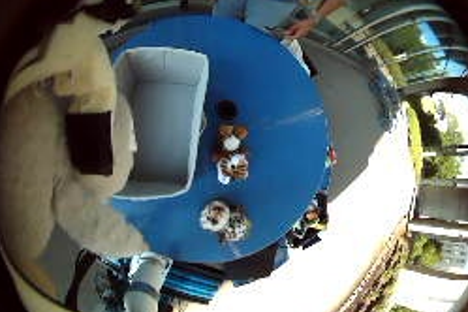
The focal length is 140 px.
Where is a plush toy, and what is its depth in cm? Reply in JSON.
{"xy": [224, 218], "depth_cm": 38.1}
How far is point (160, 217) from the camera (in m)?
0.38
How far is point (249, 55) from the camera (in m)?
0.49
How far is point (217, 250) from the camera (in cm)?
44.8
